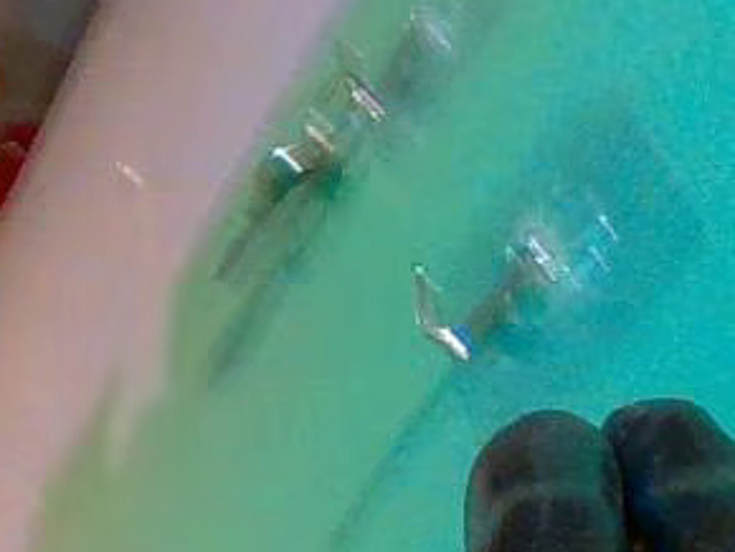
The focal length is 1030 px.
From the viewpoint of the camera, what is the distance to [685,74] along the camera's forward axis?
0.161m

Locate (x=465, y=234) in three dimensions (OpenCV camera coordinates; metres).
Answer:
(0.020, -0.008, 0.206)

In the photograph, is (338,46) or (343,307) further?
(338,46)

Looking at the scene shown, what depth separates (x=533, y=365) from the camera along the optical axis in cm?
16.9

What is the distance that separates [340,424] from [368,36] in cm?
13.0

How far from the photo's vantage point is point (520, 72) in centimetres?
21.1

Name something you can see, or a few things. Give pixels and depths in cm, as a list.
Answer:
- bare hook (475, 302): 19.2 cm

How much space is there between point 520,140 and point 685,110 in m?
0.047

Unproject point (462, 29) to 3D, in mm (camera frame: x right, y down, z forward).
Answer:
(23, -58, 248)

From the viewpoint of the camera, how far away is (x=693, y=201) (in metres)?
0.148

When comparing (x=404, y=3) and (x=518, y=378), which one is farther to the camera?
(x=404, y=3)

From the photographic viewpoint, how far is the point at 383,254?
9.34 inches

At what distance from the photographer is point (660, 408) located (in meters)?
0.095

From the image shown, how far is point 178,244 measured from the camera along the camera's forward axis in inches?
16.79

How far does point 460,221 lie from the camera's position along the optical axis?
0.210m

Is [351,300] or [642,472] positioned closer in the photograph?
[642,472]

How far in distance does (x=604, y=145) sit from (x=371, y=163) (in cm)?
10.1

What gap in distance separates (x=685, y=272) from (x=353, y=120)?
159 mm
